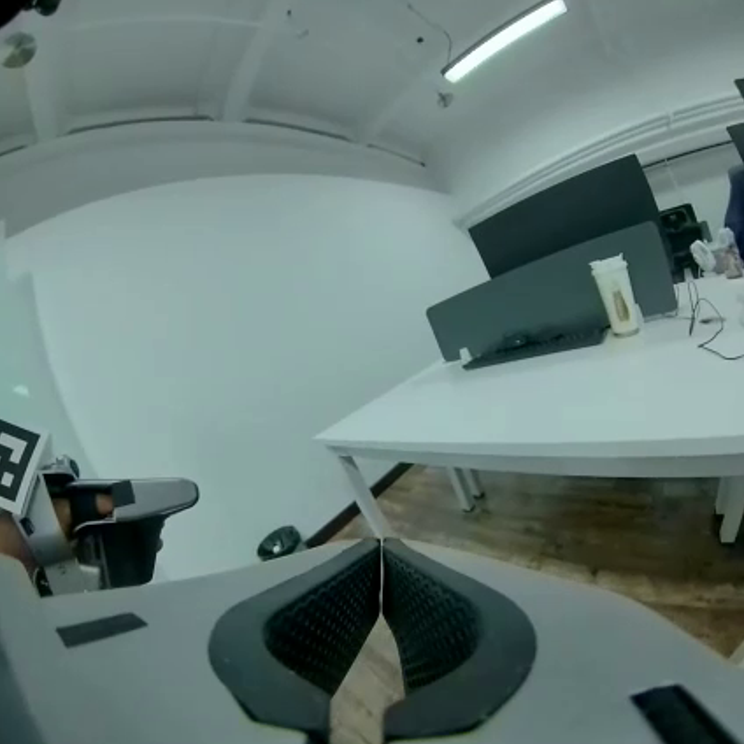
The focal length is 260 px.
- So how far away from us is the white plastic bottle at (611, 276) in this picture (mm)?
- 477 mm
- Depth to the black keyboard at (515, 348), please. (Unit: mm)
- 791 mm
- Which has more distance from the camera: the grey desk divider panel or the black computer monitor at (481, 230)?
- the black computer monitor
